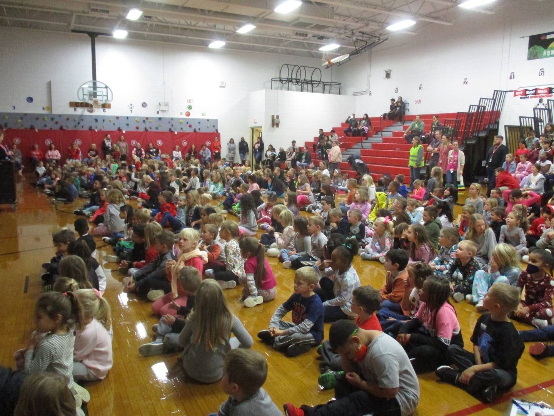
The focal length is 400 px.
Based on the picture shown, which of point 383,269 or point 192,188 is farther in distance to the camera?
point 192,188

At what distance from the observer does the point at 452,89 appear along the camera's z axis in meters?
16.1

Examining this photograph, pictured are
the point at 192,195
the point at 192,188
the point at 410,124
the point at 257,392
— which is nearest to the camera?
the point at 257,392

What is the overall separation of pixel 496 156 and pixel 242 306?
31.5 ft

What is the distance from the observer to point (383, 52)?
19328mm

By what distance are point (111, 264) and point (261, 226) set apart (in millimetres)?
2978

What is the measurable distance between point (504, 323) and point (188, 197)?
18.5 ft

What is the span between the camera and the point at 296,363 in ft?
10.7

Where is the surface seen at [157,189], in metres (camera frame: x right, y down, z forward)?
(-2.67, -0.41, 8.88)

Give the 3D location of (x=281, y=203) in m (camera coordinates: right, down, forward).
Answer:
(0.11, -0.11, 10.29)

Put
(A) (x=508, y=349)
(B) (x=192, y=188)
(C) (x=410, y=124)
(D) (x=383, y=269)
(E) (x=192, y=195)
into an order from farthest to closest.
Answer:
(C) (x=410, y=124), (B) (x=192, y=188), (E) (x=192, y=195), (D) (x=383, y=269), (A) (x=508, y=349)

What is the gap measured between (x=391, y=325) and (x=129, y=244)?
405cm

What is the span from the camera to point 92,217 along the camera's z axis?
7.86 m

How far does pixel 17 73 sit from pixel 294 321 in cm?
1758

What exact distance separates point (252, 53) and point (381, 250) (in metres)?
17.1

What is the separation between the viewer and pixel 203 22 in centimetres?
1447

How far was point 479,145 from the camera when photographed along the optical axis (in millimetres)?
13352

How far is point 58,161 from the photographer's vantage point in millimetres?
16531

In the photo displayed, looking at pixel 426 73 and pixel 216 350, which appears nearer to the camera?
pixel 216 350

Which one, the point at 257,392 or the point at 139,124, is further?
the point at 139,124

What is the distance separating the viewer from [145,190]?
1059 centimetres

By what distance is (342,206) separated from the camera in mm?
8375

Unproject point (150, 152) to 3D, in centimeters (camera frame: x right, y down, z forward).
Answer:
(-566, -249, 1783)
